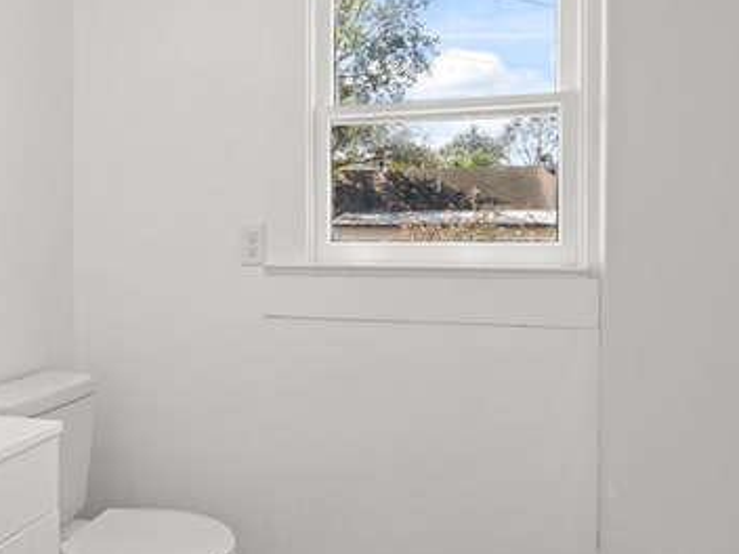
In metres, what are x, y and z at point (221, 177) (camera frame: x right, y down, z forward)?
(-0.43, -0.29, 2.01)

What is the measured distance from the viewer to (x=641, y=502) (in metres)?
1.76

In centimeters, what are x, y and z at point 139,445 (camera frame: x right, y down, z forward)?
(-70, 52, 208)

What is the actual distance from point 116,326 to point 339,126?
0.91 m

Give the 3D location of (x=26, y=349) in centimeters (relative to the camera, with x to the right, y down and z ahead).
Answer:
(-97, 21, 189)

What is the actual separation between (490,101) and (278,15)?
0.63 metres

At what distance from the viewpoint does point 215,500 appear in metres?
2.04

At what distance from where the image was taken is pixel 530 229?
6.49 ft

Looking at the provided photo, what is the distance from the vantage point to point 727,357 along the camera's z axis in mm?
1733

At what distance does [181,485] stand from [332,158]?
3.52 ft

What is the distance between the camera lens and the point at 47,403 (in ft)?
5.56

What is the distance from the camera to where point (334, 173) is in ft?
6.81

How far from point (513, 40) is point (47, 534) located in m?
1.66

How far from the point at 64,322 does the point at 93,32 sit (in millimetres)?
900

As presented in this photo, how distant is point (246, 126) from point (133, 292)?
2.00 ft

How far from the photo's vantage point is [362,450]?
76.9 inches

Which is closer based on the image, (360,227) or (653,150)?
(653,150)

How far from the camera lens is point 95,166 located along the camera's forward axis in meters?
2.09

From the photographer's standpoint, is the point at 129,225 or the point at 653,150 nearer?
the point at 653,150

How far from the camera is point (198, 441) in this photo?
204 centimetres

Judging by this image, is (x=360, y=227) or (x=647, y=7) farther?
(x=360, y=227)
